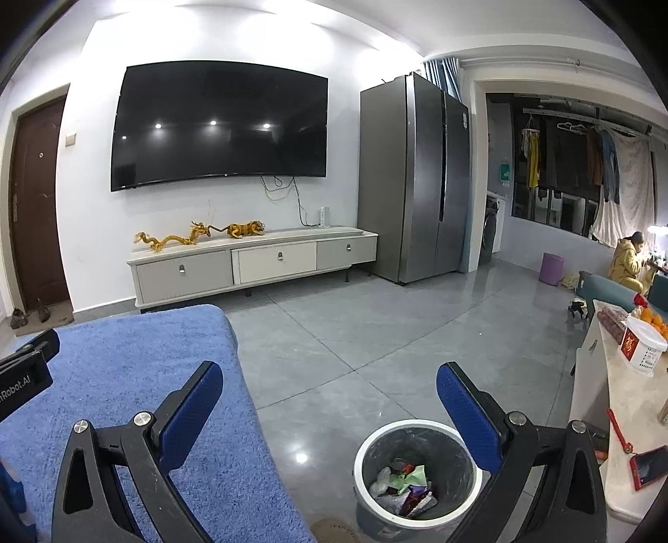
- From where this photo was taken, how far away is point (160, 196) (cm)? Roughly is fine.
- approx. 130 cm
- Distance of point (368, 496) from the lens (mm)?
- approx. 311 mm
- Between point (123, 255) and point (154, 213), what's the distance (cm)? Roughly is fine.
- approx. 35 cm
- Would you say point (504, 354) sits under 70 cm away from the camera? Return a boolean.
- false
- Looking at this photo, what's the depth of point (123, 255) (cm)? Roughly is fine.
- approx. 125 cm
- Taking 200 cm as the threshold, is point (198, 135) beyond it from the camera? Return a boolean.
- false
